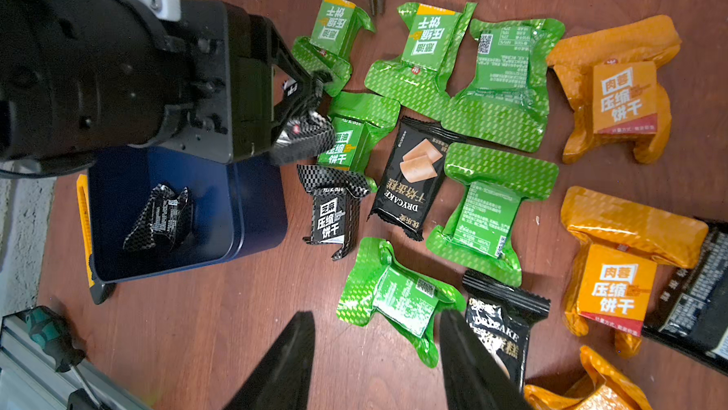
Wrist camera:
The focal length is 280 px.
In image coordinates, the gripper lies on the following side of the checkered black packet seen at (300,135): right.
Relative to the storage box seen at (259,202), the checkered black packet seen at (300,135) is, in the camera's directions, 1.5 inches right, 2.0 inches up and 0.4 inches back.
